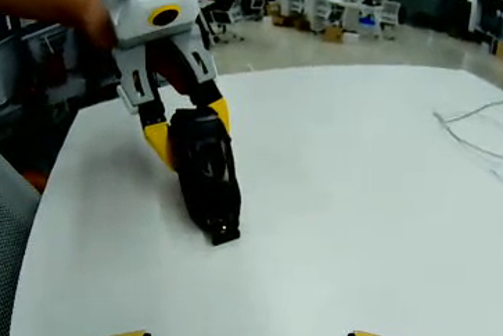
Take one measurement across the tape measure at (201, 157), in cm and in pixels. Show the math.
Real span ≈ 11.2 cm
Opposite edges: (193, 109), (218, 243)
Apparent span = √((218 − 193)² + (243 − 109)²) = 136 px
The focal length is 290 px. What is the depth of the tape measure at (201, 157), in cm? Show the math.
Distance = focal length × real span / apparent span = 290 × 11.2 / 136 = 23.9 cm
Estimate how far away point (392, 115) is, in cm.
39.2
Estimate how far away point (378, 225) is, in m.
0.235
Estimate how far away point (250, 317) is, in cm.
17.9
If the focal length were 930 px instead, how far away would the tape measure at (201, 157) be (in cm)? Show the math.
Distance = focal length × real span / apparent span = 930 × 11.2 / 136 = 76.6 cm
